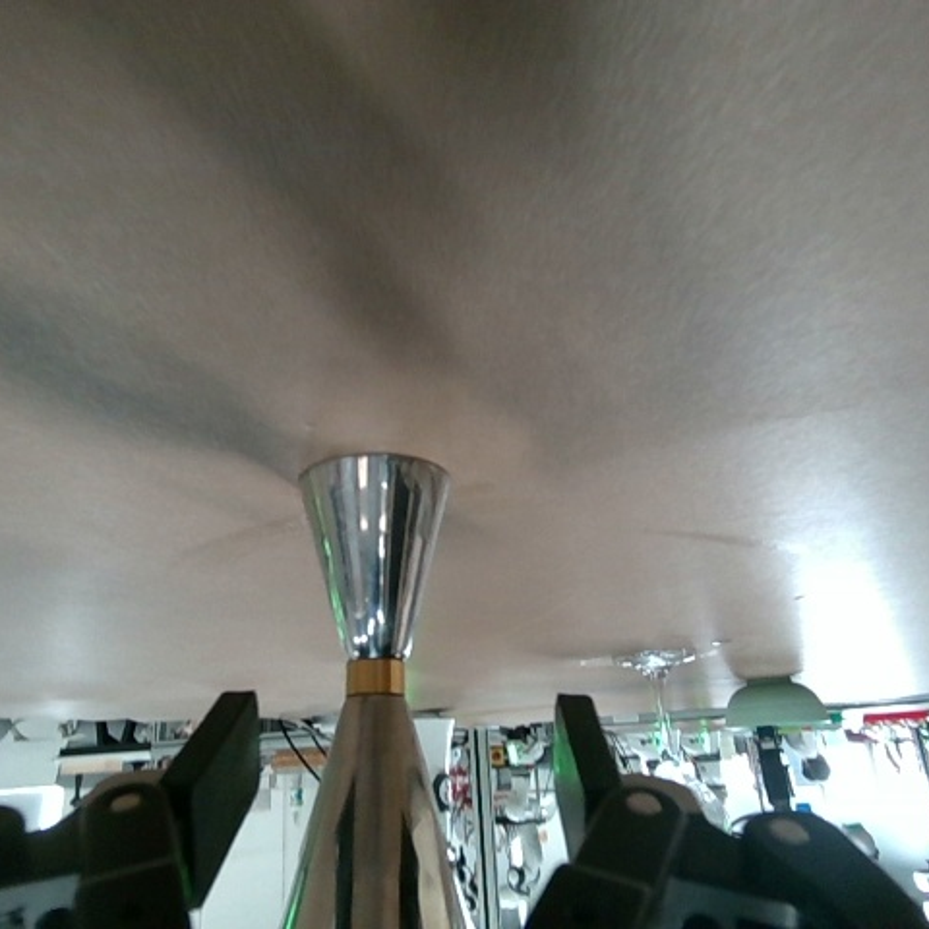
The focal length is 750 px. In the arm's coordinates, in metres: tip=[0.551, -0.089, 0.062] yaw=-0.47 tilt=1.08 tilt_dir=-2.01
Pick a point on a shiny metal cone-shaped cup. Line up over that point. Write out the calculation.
Shiny metal cone-shaped cup: at (374, 866)
Spot straight below the gripper: (404, 756)
Gap right in the picture ≈ -0.008 m
Gap up in the picture ≈ 0.004 m
Picture right, in the arm's axes = (cos(yaw), sin(yaw)) = (cos(-0.47), sin(-0.47)) = (0.892, -0.453)
Picture up, in the arm's axes = (-sin(yaw), cos(yaw)) = (0.453, 0.892)
Move = gap right × picture right + gap up × picture up = -0.008 × (0.892, -0.453) + 0.004 × (0.453, 0.892) = (-0.005, 0.007) m
Target = tip + move = (0.551, -0.089) + (-0.005, 0.007) = (0.546, -0.082) m
Distance to move = √((-0.005)² + 0.007²) = 0.009 m
Lined up before moving (within 0.02 m)? 0.009 < 0.02, so yes
